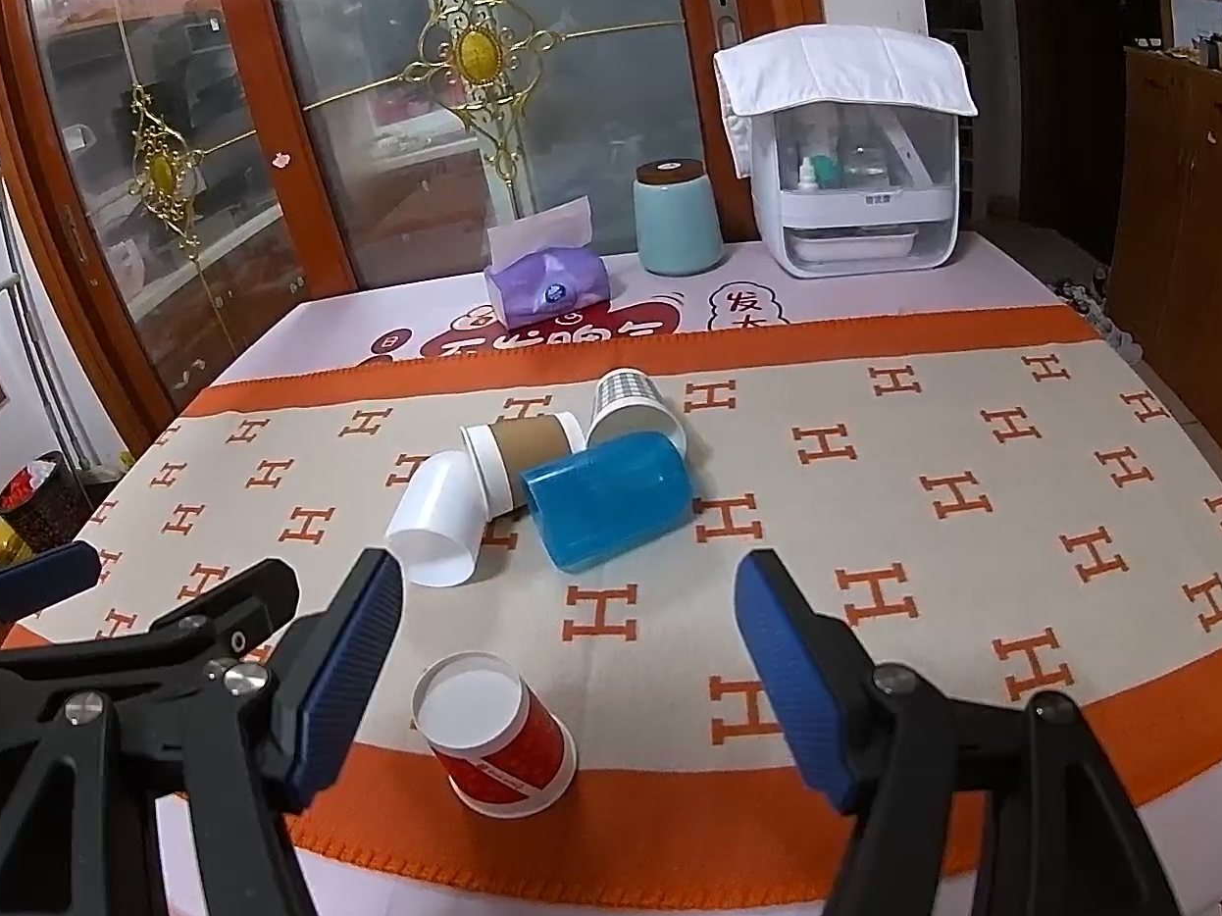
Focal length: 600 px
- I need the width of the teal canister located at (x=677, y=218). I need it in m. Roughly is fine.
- Around 0.10 m
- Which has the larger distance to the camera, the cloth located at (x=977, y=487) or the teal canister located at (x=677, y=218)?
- The teal canister
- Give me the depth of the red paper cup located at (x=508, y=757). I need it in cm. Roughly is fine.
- Around 23 cm
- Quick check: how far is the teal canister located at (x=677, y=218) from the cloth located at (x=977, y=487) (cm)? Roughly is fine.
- Around 48 cm
